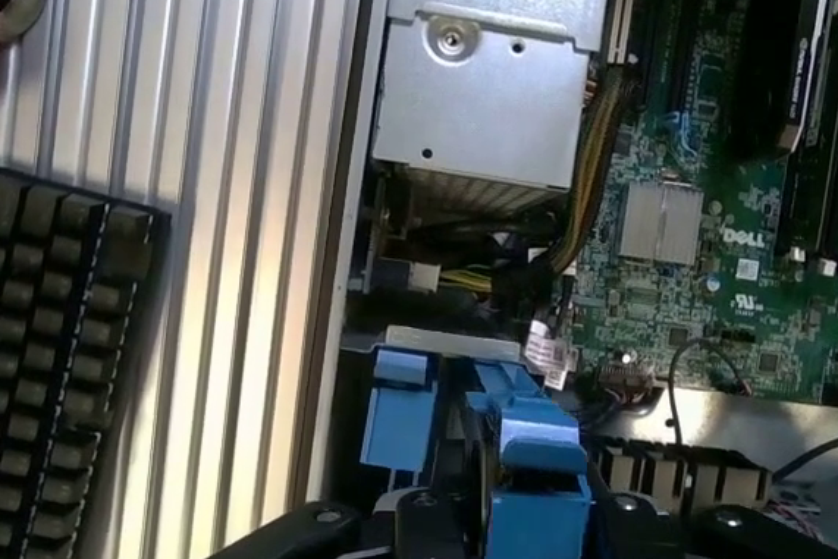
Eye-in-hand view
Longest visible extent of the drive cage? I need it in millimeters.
40 mm

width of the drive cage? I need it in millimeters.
22 mm

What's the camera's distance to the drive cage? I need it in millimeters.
190 mm

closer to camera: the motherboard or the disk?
The disk

